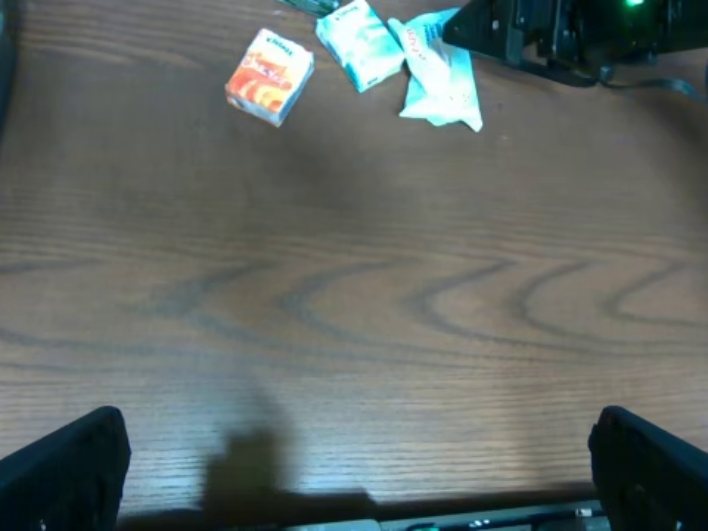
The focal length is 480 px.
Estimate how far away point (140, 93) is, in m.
0.421
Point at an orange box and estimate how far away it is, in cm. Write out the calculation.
Location: (278, 65)
Edges: (248, 113), (291, 42)
Size in the image = sqrt((291 - 248)^2 + (113 - 42)^2) = 83 px
Physical size ≈ 7.6 cm
Depth = focal length * physical size / size in the image = 480 * 7.6 / 83 = 44.0 cm
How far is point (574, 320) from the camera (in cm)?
45.2
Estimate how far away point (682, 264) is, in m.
0.487
